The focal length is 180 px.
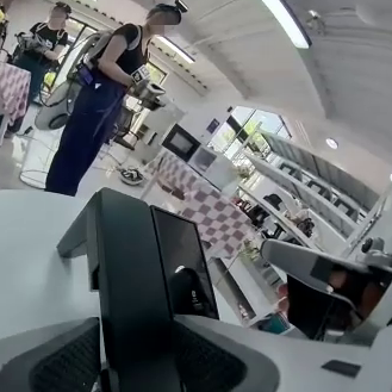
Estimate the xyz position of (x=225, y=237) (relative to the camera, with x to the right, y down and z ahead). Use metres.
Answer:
(0.244, 0.324, 1.450)

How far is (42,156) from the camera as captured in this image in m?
1.53

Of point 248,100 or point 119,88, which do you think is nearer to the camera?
point 119,88

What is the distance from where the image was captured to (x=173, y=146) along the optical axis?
1.71m

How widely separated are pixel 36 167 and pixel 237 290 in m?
2.68

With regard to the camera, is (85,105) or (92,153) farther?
(92,153)

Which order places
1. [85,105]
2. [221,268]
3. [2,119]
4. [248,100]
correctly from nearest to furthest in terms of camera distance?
[85,105], [2,119], [221,268], [248,100]

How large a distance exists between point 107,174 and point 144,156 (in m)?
2.51

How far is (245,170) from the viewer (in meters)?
1.50

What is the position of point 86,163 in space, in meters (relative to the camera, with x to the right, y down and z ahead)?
(-0.698, -0.240, 1.041)

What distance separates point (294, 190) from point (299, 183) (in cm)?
39.4

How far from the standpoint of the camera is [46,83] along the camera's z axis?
3.40 meters

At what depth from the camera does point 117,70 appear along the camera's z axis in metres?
0.87

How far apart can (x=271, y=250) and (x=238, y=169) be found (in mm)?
1391

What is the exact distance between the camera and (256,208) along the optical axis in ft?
13.48

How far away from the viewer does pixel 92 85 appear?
858mm

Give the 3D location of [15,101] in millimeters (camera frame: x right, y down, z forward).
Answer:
(-1425, -924, 983)

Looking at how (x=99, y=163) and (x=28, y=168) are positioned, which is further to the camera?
(x=99, y=163)

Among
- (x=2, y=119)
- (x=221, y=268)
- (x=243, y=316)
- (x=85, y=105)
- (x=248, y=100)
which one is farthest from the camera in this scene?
(x=248, y=100)

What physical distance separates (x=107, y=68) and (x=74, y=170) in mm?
656

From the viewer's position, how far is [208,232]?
134.9 centimetres

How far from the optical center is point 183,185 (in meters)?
1.27

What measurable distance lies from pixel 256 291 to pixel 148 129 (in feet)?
15.26
